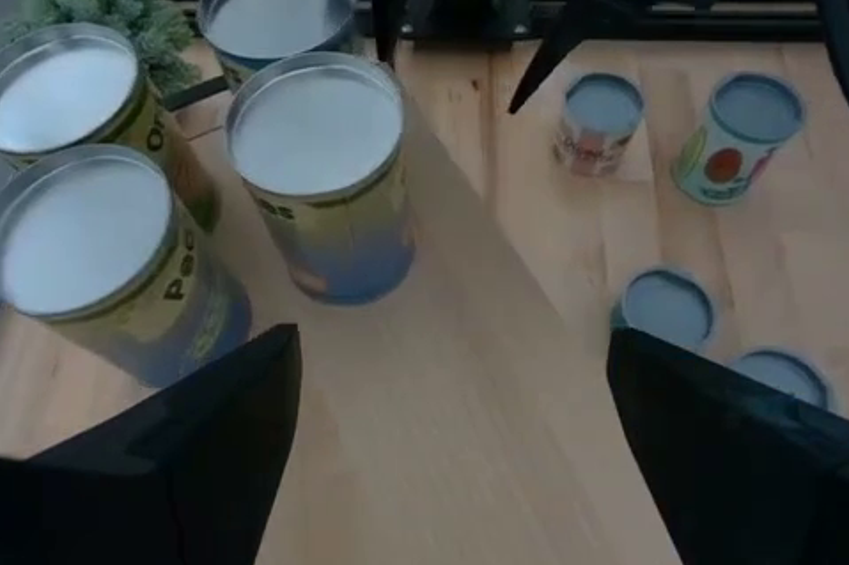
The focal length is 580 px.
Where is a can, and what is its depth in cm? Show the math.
Pixel: (94, 259)
Edge pixels: (41, 319), (188, 218)
Size in pixels = sqrt((188 - 41)^2 + (319 - 218)^2) = 178 px
Actual size ≈ 5.6 cm
Depth = focal length * actual size / size in pixels = 580 * 5.6 / 178 = 18.2 cm
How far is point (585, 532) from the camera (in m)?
0.232
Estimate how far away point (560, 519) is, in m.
0.235
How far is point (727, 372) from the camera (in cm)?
8.5
